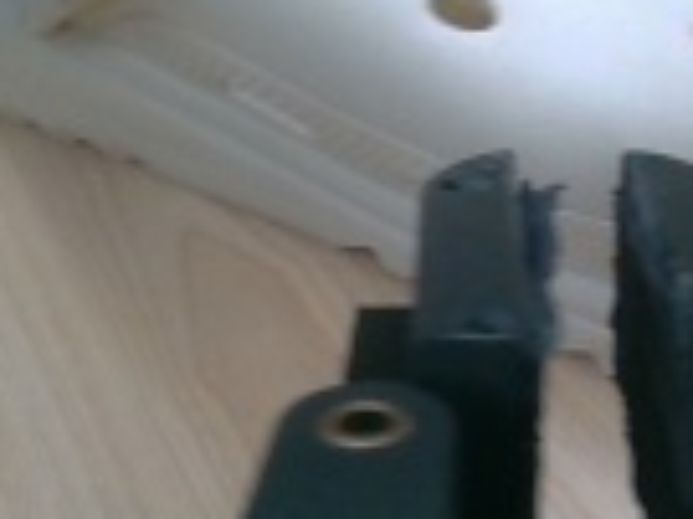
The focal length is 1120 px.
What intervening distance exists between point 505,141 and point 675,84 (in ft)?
0.08

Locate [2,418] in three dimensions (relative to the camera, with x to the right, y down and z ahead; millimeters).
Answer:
(-63, 29, 219)

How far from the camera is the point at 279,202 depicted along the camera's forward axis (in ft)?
0.69

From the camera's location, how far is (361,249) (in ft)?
0.69

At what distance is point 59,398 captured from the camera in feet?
0.71

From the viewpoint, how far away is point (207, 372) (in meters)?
0.21

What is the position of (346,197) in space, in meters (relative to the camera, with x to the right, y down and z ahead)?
(0.001, -0.011, 0.194)

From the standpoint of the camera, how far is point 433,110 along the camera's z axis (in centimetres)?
14.9

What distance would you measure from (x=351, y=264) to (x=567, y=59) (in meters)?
0.09

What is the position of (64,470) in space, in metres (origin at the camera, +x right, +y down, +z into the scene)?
(-0.049, 0.037, 0.209)

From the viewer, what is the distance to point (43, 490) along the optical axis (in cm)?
20.9

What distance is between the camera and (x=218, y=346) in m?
0.21

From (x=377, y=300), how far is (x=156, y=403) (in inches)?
1.74

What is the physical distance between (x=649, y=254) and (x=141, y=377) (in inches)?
5.77

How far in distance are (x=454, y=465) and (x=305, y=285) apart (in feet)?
0.47

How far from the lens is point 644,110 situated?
12.5 centimetres

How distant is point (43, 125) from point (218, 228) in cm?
5.0

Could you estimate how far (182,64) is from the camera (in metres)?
0.19
